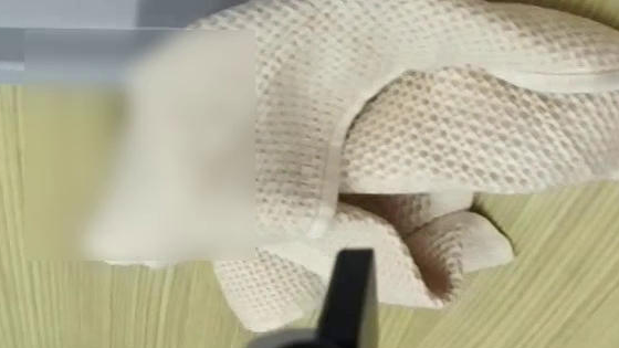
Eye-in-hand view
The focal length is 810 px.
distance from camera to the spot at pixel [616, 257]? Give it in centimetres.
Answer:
39.9 centimeters
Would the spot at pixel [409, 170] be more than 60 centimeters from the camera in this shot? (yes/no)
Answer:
no
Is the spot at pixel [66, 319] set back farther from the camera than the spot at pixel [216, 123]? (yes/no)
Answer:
yes
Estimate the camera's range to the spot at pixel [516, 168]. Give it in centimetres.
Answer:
31.0 centimeters
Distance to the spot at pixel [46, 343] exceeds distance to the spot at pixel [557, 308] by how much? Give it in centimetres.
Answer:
16.0 centimeters
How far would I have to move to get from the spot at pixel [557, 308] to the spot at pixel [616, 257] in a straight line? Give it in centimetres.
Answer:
5.6 centimeters
